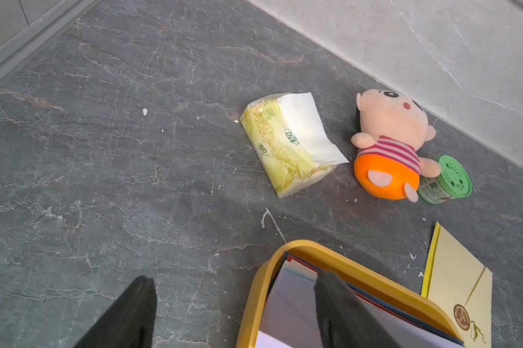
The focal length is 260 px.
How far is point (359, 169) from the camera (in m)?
0.394
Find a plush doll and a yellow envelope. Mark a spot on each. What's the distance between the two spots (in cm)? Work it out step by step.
Plush doll: pixel (396, 128), depth ≈ 39.6 cm
Yellow envelope: pixel (458, 281), depth ≈ 39.9 cm
Offset in the image plane ≈ 23.8 cm
Depth offset = 39.9 - 39.6 = 0.3 cm
Straight-line distance = sqrt(offset in the image plane^2 + depth offset^2) = sqrt(23.8^2 + 0.3^2) = 23.8 cm
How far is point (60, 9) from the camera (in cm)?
42.2
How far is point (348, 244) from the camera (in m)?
0.365
